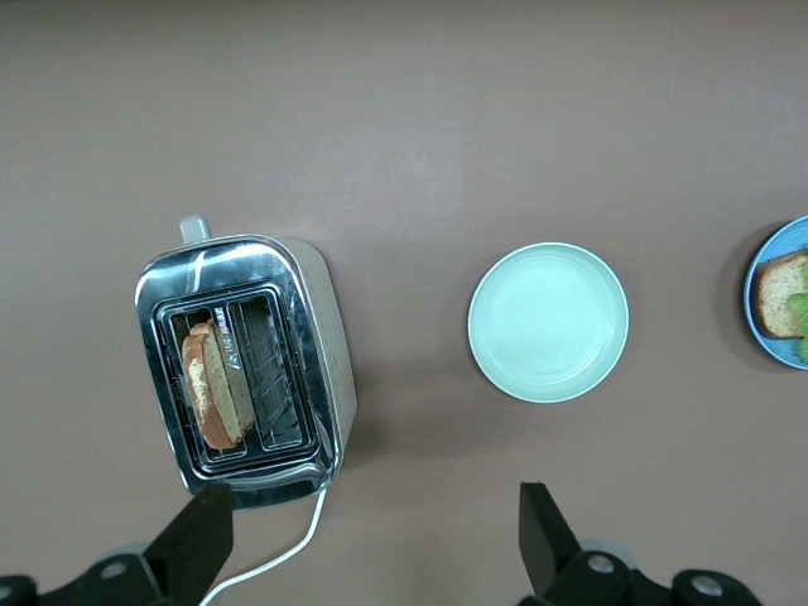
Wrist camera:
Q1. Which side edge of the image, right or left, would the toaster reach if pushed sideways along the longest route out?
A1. Right.

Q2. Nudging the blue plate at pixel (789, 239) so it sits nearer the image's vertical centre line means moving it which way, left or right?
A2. Left.

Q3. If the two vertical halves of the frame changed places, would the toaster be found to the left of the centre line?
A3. No.

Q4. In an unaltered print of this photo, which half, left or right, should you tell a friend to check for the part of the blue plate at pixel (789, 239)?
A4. Right.

